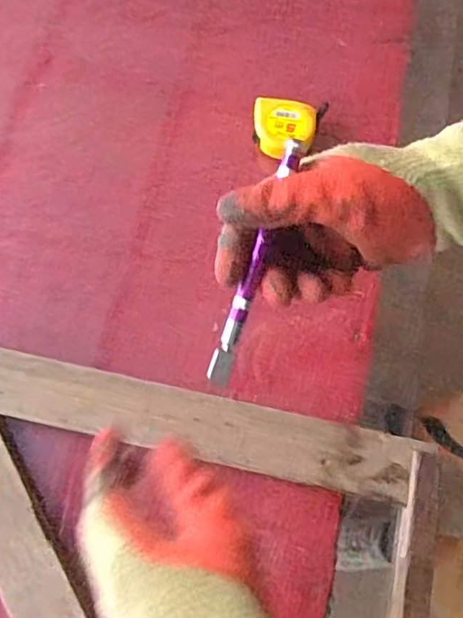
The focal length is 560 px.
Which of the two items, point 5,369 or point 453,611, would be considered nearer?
point 5,369

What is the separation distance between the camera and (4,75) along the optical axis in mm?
692

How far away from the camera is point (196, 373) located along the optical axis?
1.868 ft

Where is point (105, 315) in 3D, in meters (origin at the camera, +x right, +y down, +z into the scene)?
(-0.130, 0.006, 0.592)

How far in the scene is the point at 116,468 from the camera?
38.3cm

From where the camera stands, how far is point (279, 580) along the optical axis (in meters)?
0.517

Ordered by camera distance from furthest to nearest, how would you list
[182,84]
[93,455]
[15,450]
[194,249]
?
[182,84], [194,249], [15,450], [93,455]

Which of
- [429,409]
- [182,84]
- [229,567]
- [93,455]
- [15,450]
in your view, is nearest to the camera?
[229,567]

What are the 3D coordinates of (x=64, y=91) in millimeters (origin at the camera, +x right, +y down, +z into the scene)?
(-204, -266, 684)

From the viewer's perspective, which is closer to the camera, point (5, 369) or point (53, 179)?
point (5, 369)

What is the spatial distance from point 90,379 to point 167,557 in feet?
0.868

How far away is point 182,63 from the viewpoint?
0.693 metres

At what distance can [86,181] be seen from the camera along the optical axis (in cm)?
64.6

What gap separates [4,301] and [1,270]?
3.9 cm

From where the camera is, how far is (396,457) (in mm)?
538

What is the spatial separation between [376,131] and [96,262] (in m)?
0.375

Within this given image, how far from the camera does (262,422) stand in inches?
21.53

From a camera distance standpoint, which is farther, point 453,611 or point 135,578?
point 453,611

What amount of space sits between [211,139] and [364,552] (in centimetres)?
96.5

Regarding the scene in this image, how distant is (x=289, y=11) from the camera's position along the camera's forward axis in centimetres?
72.0

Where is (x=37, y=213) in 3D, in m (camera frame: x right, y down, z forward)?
(-0.217, -0.108, 0.637)

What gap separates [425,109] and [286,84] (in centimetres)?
120.3

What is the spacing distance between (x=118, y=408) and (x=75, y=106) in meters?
0.371
